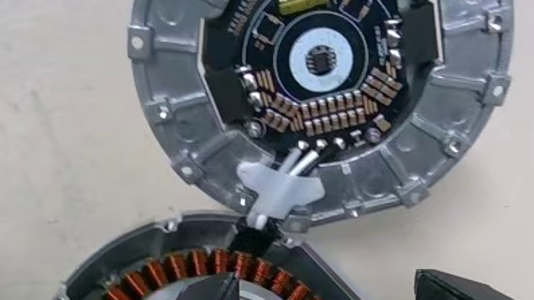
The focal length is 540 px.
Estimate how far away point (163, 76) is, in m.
0.132
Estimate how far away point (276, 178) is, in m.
0.145
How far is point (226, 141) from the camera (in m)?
0.141
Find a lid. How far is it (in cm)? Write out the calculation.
Position in the image: (319, 47)
Endpoints: (133, 67), (507, 67)
Apparent span = 507 − 133 = 374 px
True span ≈ 9.3 cm
Distance = focal length × true span / apparent span = 540 × 9.3 / 374 = 13.4 cm
